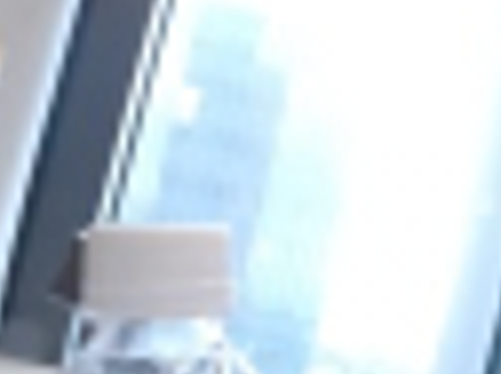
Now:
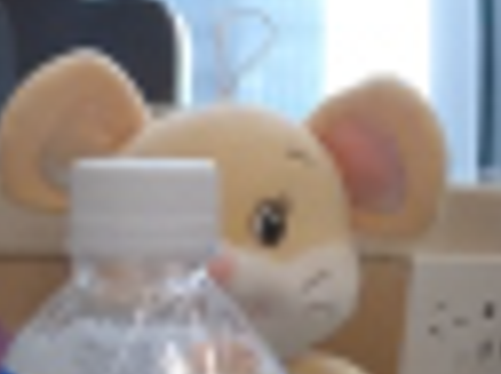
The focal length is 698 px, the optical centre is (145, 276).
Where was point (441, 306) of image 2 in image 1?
out of view
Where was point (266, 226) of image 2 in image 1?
out of view
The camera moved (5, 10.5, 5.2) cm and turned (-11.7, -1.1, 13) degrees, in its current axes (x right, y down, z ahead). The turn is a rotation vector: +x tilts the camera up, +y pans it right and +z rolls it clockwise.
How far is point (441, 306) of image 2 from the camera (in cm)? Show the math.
Match in image 1: out of view, so can't triangulate
Depth by eye ≈ 35.6 cm
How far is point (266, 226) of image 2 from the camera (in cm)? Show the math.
Match in image 1: out of view, so can't triangulate
Depth by eye ≈ 26.2 cm
